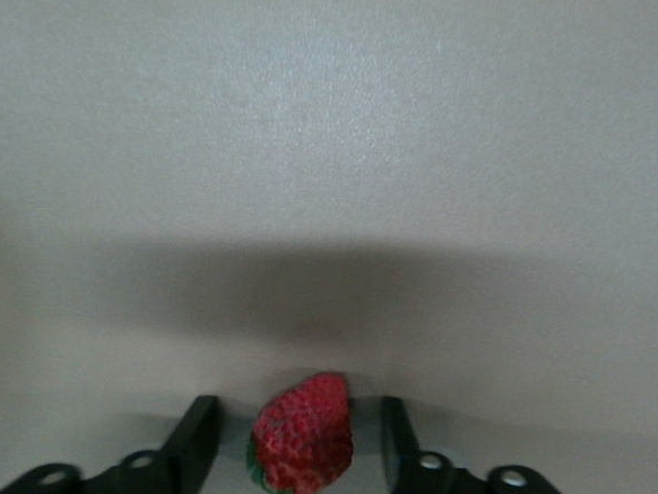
I'd like the distance from the camera to the strawberry at (304, 450). Tell me briefly. Around 128 mm.
From where this photo was taken, how far away is the spot at (535, 224)? Tell me briefly. 140 mm, roughly.
What's the length of the vector from the spot at (68, 0) to the strawberry at (304, 450)? Tell me briefly. 153 mm
